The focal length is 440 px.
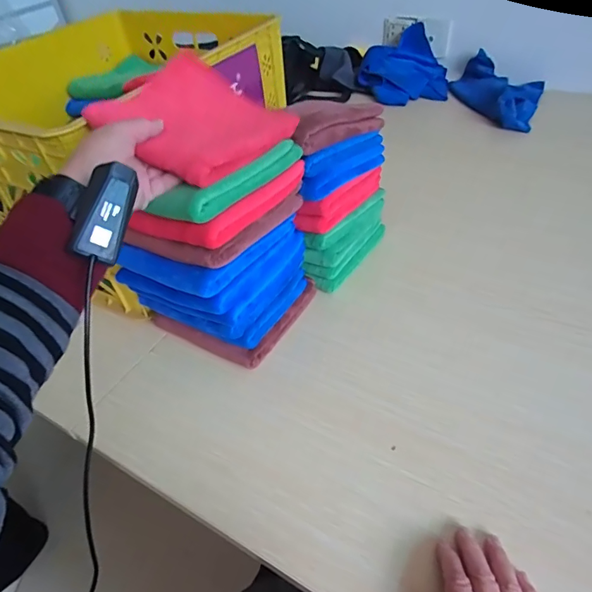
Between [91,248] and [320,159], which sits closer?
[91,248]

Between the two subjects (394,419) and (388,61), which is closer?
(394,419)

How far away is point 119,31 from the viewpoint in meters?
0.875

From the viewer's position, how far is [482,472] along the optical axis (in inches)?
17.25

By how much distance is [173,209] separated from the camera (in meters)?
0.425

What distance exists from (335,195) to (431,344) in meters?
0.222

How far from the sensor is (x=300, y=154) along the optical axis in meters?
0.501

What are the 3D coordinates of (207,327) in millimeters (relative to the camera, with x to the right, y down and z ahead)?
(-110, 39, 546)

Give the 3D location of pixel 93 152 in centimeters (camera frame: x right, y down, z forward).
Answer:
(-16.5, -11.7, 35.8)

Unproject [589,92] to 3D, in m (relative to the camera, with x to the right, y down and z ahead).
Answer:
(0.726, -0.502, 1.085)

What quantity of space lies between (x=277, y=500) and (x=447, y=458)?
0.585 feet

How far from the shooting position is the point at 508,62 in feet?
3.842

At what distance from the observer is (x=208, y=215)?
0.421m

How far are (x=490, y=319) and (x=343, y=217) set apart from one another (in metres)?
0.228

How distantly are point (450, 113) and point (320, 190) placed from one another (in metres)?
0.737

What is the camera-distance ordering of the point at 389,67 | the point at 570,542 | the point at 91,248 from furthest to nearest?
the point at 389,67, the point at 570,542, the point at 91,248

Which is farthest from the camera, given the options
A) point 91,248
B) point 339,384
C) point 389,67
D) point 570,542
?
point 389,67

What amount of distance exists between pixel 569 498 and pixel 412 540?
155 mm

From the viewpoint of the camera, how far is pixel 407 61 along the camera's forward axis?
116.8cm

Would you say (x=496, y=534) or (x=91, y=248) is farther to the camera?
(x=496, y=534)

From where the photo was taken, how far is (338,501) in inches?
17.03

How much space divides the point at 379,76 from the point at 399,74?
2.11 inches

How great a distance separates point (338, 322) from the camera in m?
0.587
